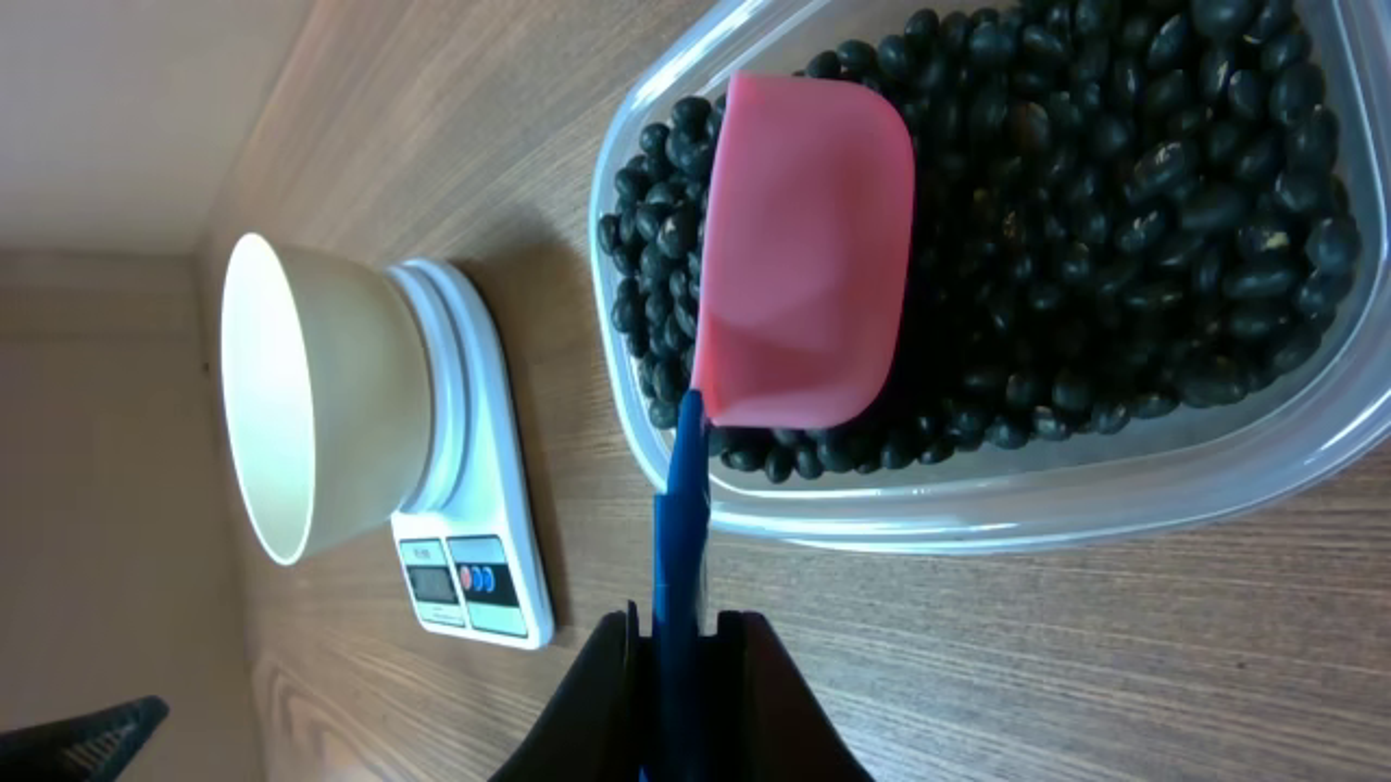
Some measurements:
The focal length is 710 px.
[request] So to get the pink scoop at <809, 216> to the white scale at <461, 524>, are we moving it closer to the camera or farther from the camera?
[reply] farther
[request] I'm trying to figure out the layout here. Is the white scale at <461, 524> on the left or the right of the pink scoop at <809, 216> in the photo?
[reply] left
[request] On the screen, which way vertically is the white scale at <461, 524> from the pink scoop at <809, 216>? Up or down?
[reply] down
